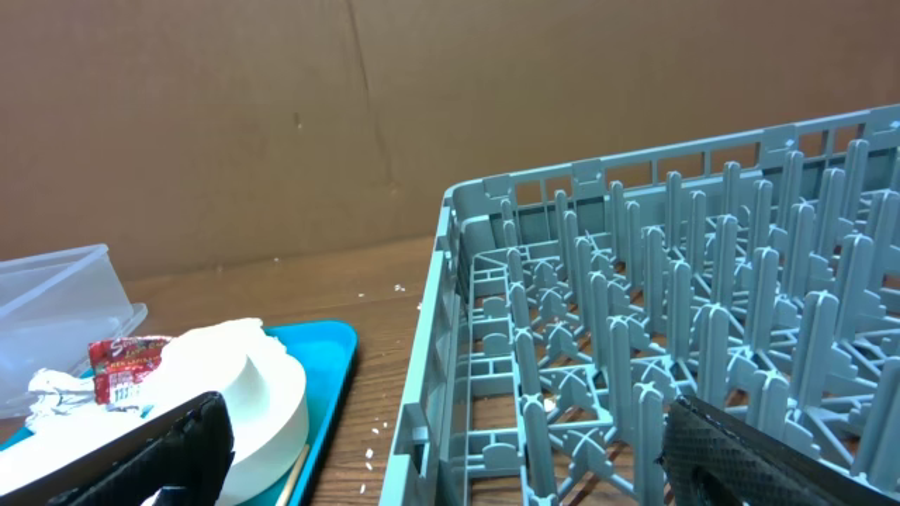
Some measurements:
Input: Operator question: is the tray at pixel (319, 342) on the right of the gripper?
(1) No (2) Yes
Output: 1
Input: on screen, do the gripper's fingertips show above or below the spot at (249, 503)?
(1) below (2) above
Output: 2
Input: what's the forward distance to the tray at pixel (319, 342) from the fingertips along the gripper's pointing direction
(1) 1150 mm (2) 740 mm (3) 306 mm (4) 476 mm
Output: 3
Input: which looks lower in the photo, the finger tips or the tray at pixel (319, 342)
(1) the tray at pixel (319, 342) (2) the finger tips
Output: 2
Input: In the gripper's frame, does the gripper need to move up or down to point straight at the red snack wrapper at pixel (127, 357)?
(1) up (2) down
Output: 2
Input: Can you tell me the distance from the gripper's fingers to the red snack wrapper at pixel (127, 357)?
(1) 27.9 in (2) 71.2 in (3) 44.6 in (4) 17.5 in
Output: 4
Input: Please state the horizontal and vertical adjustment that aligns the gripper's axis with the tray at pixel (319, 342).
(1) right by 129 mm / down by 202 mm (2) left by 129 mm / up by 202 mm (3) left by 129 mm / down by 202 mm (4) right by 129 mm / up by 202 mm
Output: 3
